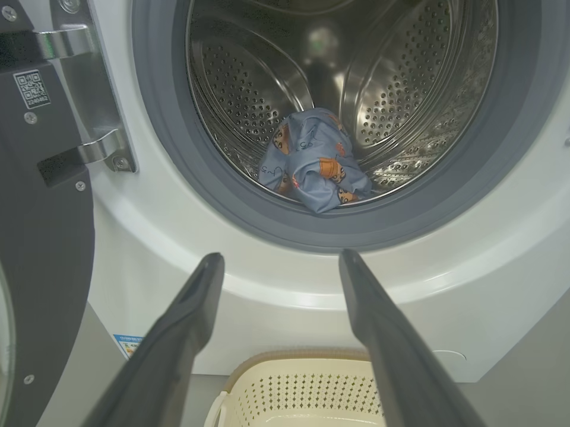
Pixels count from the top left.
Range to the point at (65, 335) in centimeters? Looks like 22 cm.
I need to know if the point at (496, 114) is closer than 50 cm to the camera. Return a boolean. True
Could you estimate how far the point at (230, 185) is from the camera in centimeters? Maybe 28 cm.
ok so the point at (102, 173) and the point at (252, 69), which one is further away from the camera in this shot The point at (252, 69), I'd say.
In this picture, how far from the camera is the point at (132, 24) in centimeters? The camera is 19 cm from the point at (132, 24).
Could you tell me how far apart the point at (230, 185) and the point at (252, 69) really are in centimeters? The distance is about 31 cm.
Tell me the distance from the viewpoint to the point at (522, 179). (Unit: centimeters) Estimated at 25 cm.
